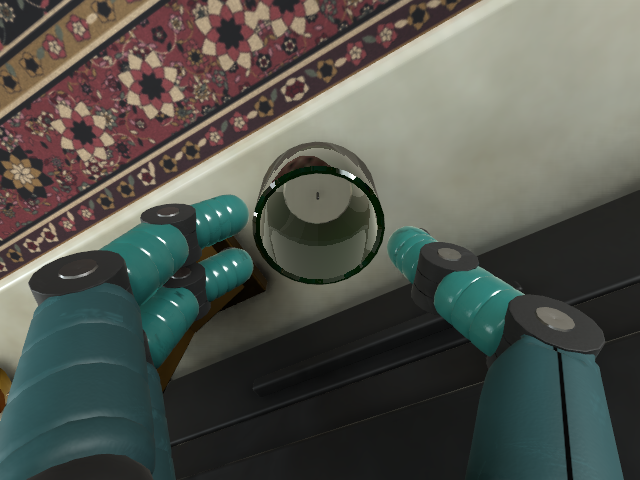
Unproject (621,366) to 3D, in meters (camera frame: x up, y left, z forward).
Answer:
(-0.040, -0.094, 0.100)

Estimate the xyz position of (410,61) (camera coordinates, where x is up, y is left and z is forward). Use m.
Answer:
(0.091, -0.046, 0.162)

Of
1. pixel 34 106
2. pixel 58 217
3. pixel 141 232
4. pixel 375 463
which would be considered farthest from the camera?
pixel 58 217

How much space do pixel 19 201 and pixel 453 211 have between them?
0.755 m

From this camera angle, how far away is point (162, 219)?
0.314 feet

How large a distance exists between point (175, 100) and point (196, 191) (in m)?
0.406

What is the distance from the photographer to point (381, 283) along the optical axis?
22.8cm

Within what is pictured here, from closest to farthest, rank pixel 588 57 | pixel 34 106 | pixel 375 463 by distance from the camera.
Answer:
pixel 375 463
pixel 588 57
pixel 34 106

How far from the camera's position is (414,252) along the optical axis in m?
0.111

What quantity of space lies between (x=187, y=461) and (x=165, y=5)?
55.4 cm

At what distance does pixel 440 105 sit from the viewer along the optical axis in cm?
17.2

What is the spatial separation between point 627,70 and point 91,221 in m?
0.750

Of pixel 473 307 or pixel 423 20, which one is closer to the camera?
pixel 473 307

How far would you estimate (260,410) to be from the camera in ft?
0.616

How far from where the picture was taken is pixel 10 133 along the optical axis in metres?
0.535

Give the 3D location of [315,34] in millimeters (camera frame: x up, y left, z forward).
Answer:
(305, 7, 472)

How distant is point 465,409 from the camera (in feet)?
0.366

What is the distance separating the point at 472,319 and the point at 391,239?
45mm

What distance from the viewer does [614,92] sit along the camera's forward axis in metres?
0.170

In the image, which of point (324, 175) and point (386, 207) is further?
point (386, 207)

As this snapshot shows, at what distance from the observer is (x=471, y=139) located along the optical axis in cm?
18.1

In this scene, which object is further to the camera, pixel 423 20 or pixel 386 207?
pixel 423 20

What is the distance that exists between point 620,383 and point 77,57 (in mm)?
680
